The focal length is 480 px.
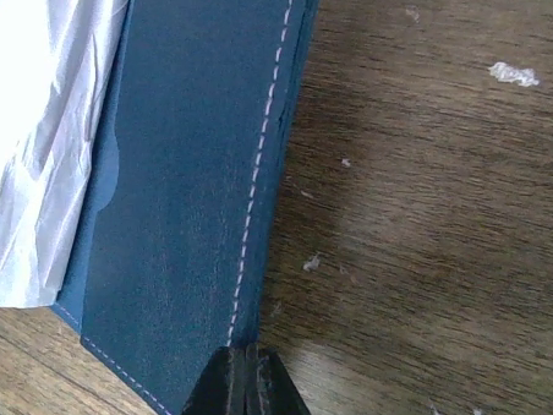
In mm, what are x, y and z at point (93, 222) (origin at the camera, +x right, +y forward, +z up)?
(-51, 130, -4)

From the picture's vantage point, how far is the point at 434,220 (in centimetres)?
10.9

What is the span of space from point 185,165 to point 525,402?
0.088 m

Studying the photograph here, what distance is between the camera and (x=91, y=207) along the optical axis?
13.0 centimetres

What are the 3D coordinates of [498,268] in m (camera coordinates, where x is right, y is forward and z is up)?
(0.047, 0.105, -0.013)

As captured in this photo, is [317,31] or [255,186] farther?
[317,31]

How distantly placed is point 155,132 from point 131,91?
15mm

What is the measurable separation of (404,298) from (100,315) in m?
0.078

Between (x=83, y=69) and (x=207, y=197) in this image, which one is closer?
(x=207, y=197)

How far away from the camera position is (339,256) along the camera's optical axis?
0.117 meters

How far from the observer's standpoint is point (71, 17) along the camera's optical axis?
0.392ft

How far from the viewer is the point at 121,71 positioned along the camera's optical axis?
12.3 cm

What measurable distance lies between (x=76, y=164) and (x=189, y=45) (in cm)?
4.9

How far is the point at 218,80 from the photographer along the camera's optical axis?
3.93 inches

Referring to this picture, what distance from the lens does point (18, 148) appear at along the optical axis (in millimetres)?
123

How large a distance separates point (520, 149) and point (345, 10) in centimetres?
5.1

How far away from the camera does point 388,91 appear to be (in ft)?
0.370

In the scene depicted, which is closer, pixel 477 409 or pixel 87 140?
pixel 477 409

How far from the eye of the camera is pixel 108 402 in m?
0.141

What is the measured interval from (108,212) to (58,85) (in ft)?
0.119

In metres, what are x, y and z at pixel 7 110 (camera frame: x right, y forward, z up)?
(-0.074, 0.126, 0.027)
